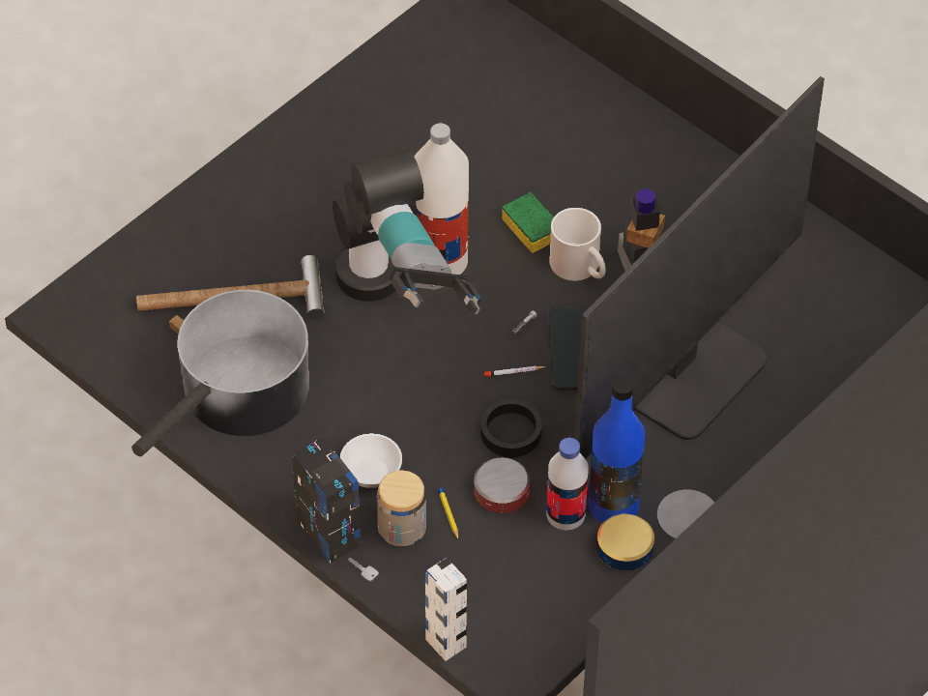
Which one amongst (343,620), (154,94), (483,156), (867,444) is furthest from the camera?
(154,94)

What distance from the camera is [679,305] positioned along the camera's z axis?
179.76 inches

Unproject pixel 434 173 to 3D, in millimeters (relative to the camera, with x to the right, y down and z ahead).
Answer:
(-45, -268, 4694)

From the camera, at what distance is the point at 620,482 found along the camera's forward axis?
4.509m

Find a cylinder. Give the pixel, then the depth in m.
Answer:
(645,201), 4.746 m

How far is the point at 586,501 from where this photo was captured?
4.578m

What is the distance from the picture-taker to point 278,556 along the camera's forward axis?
5628 mm

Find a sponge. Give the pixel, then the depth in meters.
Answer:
(529, 221), 4.919 meters

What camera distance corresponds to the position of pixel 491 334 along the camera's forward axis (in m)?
4.819

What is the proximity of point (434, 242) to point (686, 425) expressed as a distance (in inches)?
19.54

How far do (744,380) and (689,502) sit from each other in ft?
0.808

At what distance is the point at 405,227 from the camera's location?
177.70 inches

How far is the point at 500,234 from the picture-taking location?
4.945m

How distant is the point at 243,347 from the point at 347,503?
1.445 ft

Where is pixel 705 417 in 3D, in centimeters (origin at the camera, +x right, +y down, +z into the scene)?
(37.2, 10.7, 471.0)

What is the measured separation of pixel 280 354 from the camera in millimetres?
4788

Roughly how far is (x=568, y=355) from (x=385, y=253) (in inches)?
13.09

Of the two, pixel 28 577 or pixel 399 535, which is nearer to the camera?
pixel 399 535

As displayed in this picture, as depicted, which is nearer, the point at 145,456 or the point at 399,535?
the point at 399,535
